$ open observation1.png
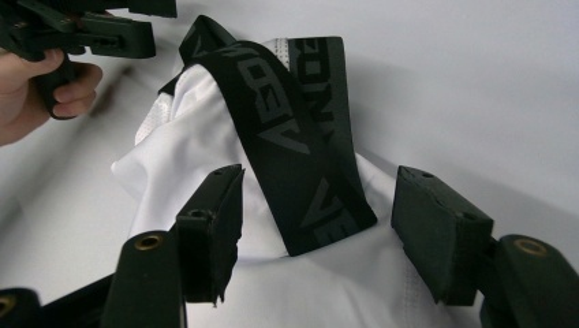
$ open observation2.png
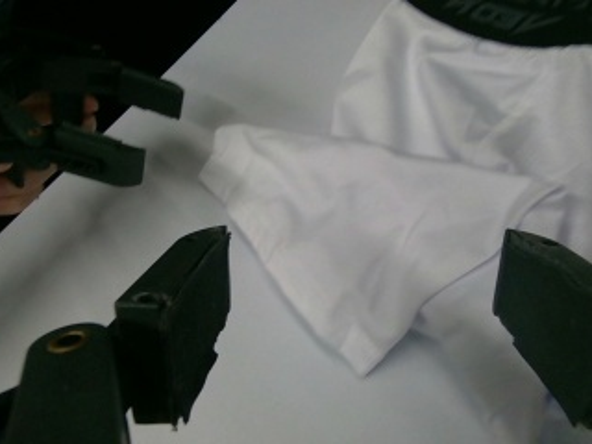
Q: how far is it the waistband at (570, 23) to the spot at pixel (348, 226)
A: 6.3 inches.
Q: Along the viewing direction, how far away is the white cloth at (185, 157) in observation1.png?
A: 5.1 inches.
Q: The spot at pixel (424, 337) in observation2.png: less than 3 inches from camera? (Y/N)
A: N.
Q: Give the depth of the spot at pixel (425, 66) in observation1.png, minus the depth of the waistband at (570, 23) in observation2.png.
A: -1.3 inches.
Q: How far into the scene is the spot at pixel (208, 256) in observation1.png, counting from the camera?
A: 2.7 inches.
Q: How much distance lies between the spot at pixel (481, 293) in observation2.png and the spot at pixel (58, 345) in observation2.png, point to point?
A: 5.7 inches.
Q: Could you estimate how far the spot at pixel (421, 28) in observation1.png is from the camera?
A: 7.0 inches.
